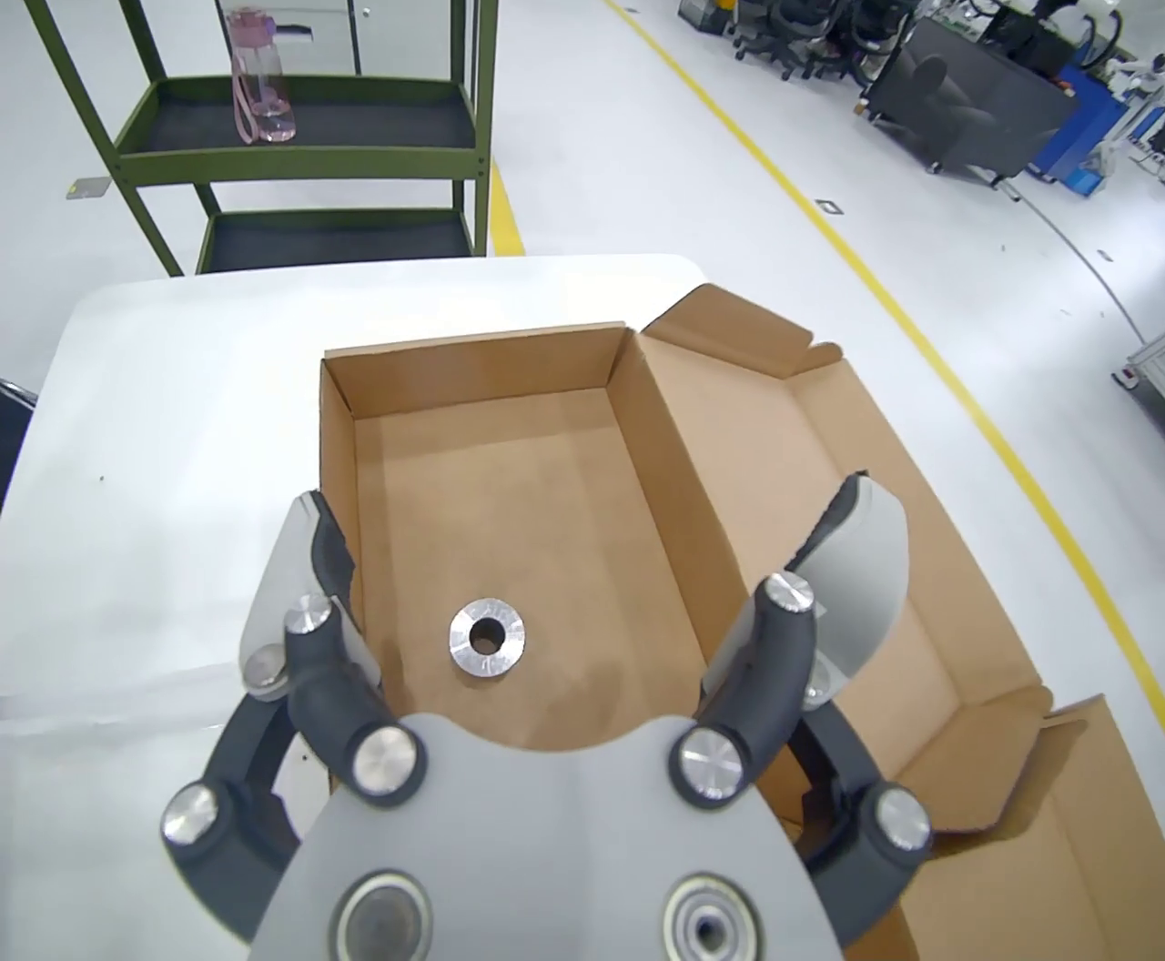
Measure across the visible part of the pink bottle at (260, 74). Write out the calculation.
True size ≈ 9.4 cm
Edge pixels: (231, 80), (282, 71)
Size in the image = √((282 − 231)² + (80 − 71)²) = 52 px
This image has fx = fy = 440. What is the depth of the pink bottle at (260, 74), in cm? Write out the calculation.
Depth = focal length × true size ÷ size in the image = 440 × 9.4 ÷ 52 = 79.5 cm
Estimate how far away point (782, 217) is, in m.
1.754
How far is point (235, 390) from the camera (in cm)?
32.5
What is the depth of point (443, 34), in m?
1.338
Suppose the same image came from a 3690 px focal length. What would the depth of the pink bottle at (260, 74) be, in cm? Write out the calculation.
Depth = focal length × true size ÷ size in the image = 3690 × 9.4 ÷ 52 = 667.0 cm
